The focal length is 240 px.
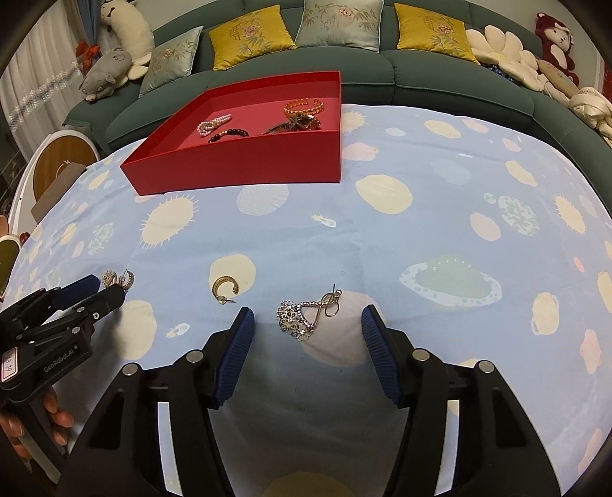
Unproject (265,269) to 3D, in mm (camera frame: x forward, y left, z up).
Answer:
(151, 26, -14)

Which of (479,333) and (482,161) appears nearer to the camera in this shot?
(479,333)

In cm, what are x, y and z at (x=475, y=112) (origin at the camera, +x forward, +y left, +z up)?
(61.1, -64.6, 51.9)

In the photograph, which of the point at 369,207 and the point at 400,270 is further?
the point at 369,207

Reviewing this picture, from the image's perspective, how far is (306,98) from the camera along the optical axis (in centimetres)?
33.3

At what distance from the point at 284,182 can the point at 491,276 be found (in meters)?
0.181

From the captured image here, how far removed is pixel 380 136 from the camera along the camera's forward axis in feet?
0.766

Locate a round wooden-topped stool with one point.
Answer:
[61,168]

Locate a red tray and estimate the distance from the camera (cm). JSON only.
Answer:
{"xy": [237, 168], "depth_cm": 19.1}

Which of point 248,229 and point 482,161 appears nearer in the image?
point 248,229

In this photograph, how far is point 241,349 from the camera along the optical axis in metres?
0.099

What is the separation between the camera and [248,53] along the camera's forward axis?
810 mm

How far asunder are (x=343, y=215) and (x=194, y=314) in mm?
125

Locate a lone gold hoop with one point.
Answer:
(225,288)

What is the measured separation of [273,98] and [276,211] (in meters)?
0.275

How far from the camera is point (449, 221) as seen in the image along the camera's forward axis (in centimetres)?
15.5

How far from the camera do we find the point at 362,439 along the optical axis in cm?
8.5

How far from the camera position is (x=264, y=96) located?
33.5cm

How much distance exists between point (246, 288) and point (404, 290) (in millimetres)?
97

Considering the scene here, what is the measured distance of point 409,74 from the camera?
59.3 centimetres
